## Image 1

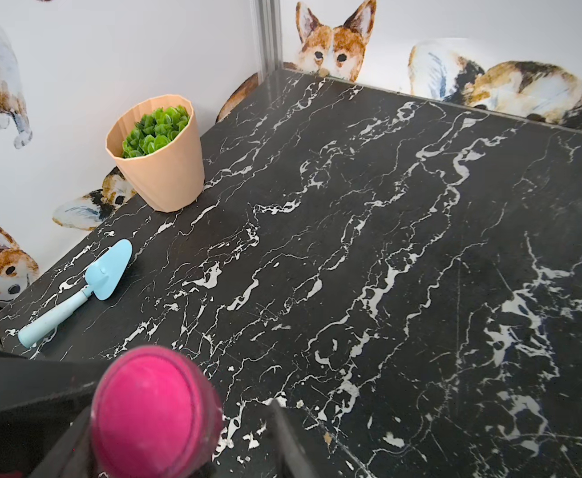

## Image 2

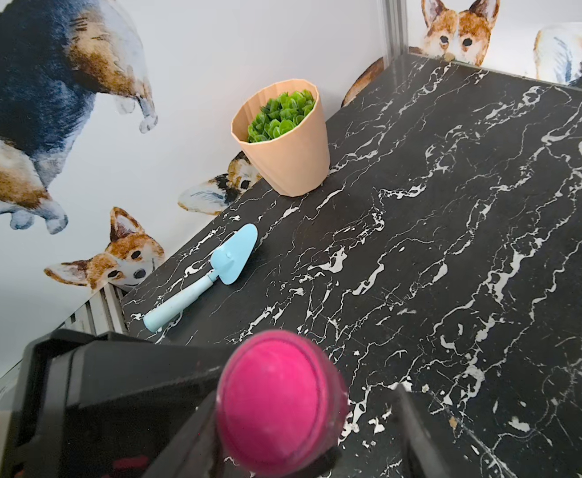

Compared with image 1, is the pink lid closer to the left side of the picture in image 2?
No
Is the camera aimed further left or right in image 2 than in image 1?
Left
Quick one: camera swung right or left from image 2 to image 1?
Right
